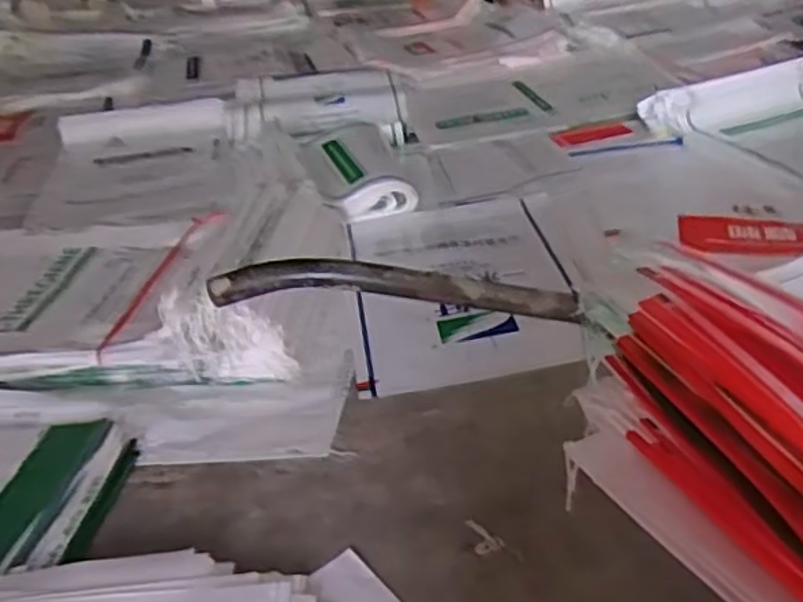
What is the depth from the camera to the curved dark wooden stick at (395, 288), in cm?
82.9
